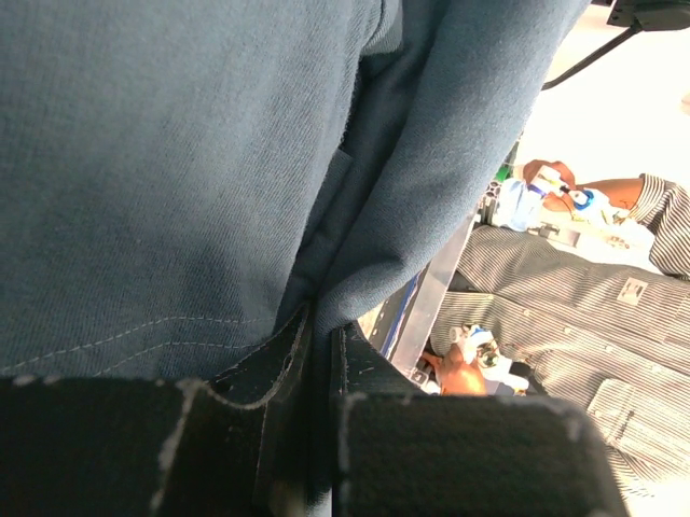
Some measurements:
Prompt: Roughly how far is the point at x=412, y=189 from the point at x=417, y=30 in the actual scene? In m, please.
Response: Around 0.047 metres, point to point.

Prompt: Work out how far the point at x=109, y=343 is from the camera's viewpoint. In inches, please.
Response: Somewhere near 3.6 inches.

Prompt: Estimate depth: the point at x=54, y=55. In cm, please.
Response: The camera is 6.3 centimetres from the point at x=54, y=55.

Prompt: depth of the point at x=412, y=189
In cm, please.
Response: 12.7 centimetres, roughly.

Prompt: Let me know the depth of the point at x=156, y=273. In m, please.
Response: Looks like 0.096 metres.

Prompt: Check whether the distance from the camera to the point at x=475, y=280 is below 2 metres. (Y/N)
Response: Y

